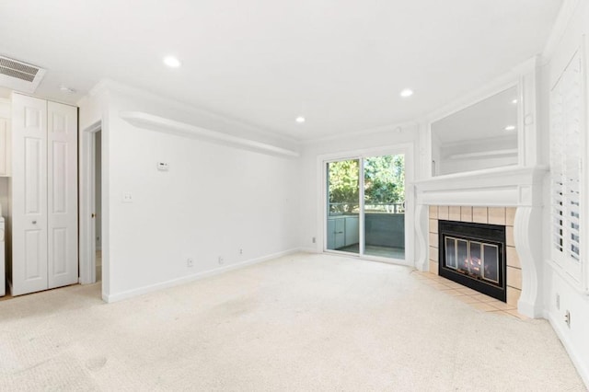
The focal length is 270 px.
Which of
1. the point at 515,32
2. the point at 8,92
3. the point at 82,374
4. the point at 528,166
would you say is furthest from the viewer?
the point at 8,92

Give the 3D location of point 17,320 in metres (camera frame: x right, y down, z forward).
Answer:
(-2.58, 1.16, 2.53)

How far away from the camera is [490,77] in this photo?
2.89 metres

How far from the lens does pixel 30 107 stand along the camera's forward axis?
10.9 feet

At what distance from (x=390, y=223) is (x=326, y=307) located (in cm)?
266

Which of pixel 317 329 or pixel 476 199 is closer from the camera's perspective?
pixel 317 329

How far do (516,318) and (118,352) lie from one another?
3.40m

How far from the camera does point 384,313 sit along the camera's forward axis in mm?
2670

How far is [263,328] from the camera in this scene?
7.79 feet

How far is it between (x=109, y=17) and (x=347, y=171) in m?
4.33

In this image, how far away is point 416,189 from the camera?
438 centimetres

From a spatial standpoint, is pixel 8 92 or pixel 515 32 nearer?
pixel 515 32

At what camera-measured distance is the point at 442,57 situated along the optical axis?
2.50m

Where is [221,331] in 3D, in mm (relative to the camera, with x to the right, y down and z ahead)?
(-620, 1151, 2305)

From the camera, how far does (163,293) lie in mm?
3273

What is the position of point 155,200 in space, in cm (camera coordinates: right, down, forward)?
(-174, 5, 341)

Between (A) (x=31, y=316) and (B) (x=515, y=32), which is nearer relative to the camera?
(B) (x=515, y=32)

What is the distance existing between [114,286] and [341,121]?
383cm

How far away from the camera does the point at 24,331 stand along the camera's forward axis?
2.31 m

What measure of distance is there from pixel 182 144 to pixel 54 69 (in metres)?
1.44

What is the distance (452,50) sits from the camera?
7.82 ft

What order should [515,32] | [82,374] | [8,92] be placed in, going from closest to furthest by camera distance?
[82,374]
[515,32]
[8,92]

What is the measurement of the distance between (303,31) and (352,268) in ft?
11.4
